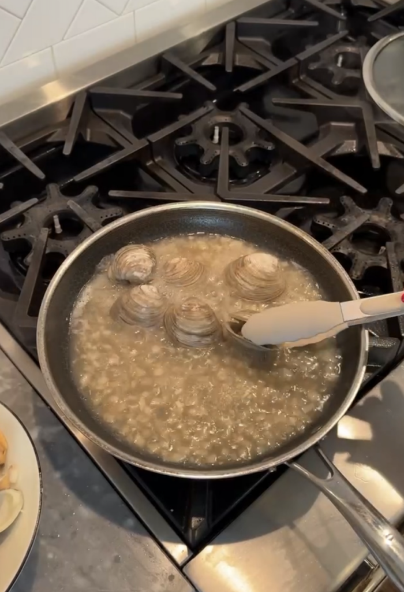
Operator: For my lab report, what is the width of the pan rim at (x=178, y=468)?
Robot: 12 inches
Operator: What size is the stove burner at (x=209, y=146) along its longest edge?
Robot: 5 inches
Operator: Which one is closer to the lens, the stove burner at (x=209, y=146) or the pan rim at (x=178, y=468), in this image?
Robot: the pan rim
